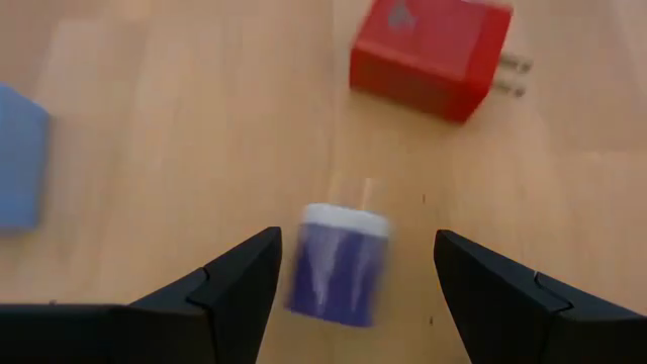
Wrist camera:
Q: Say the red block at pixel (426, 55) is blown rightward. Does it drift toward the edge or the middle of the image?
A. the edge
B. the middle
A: A. the edge
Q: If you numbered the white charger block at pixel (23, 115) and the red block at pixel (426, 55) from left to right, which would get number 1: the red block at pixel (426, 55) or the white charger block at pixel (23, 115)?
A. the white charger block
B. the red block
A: A. the white charger block
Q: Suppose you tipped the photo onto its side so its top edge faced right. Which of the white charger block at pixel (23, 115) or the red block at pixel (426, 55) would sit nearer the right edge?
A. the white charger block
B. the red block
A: B. the red block
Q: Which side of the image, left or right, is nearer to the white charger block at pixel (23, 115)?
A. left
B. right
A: A. left
